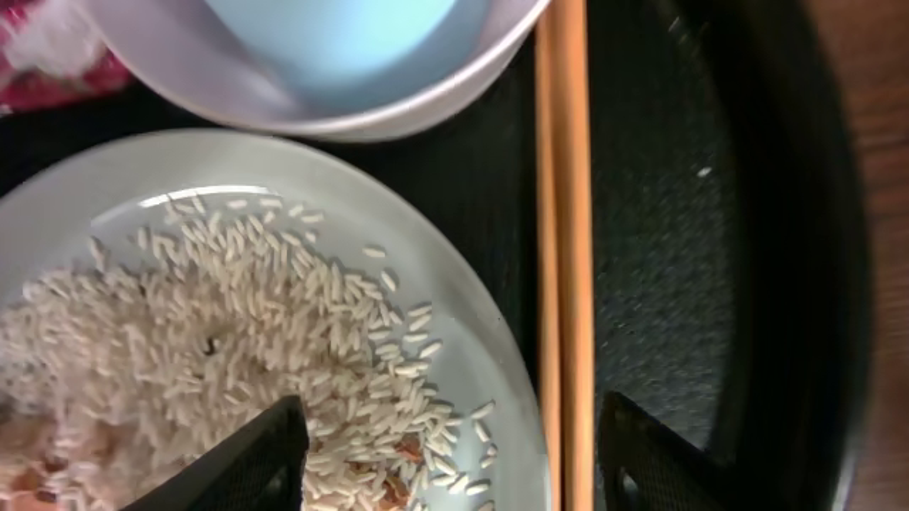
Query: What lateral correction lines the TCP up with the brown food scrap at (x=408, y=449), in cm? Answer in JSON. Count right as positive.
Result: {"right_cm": -1.3}
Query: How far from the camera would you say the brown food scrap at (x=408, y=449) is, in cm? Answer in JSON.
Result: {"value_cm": 12.8}
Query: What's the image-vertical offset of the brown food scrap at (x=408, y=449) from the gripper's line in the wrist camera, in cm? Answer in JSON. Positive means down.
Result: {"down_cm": 3.3}
